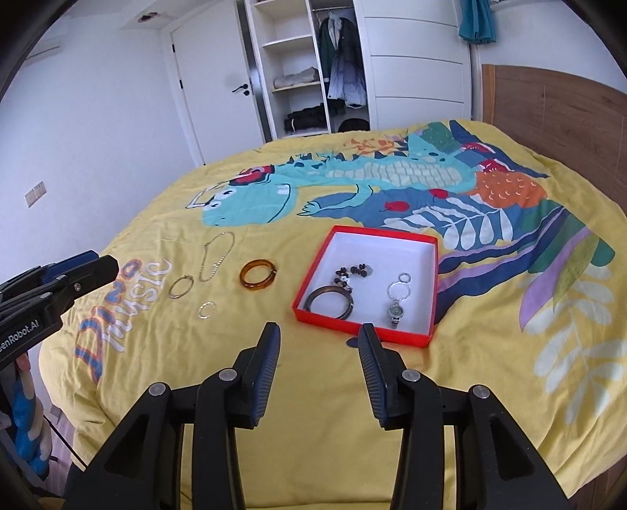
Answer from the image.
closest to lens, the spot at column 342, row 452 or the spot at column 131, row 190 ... the spot at column 342, row 452
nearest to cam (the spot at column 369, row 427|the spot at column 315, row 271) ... the spot at column 369, row 427
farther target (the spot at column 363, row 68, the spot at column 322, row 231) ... the spot at column 363, row 68
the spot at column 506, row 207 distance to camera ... 45 cm
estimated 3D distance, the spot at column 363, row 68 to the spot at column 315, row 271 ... 148 cm
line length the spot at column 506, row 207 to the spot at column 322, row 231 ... 46 cm
